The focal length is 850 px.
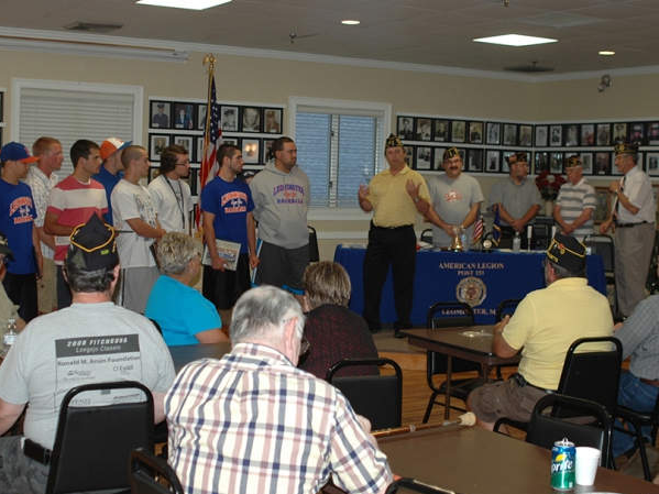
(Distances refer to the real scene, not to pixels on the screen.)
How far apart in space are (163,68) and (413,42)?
2890 mm

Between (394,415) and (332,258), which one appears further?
(332,258)

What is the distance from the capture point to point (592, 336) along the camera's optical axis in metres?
4.08

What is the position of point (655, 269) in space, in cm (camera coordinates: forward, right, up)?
(988, 377, -25)

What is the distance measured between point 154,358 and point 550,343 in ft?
6.48

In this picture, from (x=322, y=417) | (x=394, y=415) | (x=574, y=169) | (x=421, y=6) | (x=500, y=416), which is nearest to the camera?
(x=322, y=417)

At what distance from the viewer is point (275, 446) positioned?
6.62 feet

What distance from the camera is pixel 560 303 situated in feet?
13.2

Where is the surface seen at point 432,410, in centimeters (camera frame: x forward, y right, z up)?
(615, 75, -119)

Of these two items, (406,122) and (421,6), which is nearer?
(421,6)

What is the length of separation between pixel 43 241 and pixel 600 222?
7.78 m

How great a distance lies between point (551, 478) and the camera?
2.42 meters

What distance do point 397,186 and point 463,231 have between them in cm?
90

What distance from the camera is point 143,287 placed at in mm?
6684

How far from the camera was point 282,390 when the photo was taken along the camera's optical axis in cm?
205

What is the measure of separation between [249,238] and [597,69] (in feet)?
20.6

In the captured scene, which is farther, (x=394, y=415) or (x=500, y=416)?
(x=500, y=416)

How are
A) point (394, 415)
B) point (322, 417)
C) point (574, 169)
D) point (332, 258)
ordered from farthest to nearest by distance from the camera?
point (332, 258) > point (574, 169) > point (394, 415) > point (322, 417)

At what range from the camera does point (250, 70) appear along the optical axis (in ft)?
33.8

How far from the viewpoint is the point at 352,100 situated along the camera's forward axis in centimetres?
1101

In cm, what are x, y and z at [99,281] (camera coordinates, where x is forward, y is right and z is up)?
(295, -80, -12)

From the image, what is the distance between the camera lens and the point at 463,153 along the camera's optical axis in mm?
11945

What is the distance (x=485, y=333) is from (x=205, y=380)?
2.97 m
